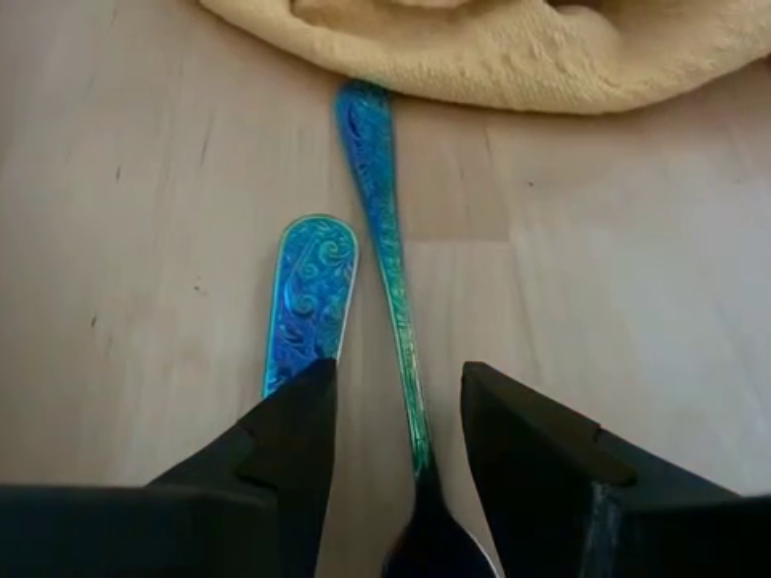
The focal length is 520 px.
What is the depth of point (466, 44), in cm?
14.2
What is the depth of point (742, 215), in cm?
13.2
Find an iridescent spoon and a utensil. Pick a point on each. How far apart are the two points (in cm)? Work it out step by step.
Iridescent spoon: pixel (437, 551), depth: about 9.9 cm
Utensil: pixel (317, 262), depth: about 12.4 cm
Difference across the image: about 6.2 cm
Depth difference = 12.4 - 9.9 = 2.5 cm
Total distance = sqrt(difference across the image^2 + depth difference^2) = sqrt(6.2^2 + 2.5^2) = 6.7 cm
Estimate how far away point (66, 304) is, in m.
0.122
